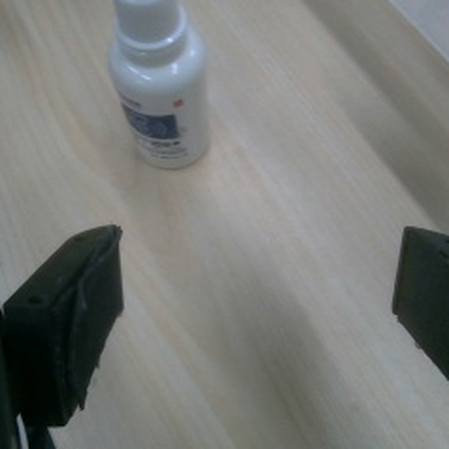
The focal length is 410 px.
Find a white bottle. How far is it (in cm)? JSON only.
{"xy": [157, 59], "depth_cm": 11.8}
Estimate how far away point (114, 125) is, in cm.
17.5
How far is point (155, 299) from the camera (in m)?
0.151
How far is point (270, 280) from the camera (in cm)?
15.3
